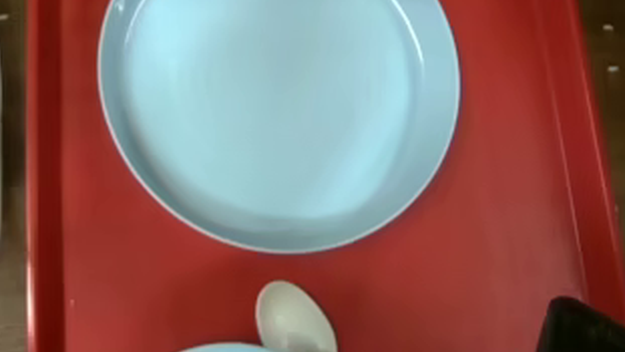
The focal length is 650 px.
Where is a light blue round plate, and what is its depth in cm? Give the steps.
Pixel: (276, 69)
Edge pixels: (99, 75), (459, 75)
Span in pixels = 459 − 99 = 360 px
Actual span ≈ 18.5 cm
Depth = focal length × actual span / span in pixels = 650 × 18.5 / 360 = 33.4 cm
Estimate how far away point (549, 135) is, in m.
0.360
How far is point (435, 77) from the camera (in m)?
0.346
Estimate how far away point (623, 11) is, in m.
0.387
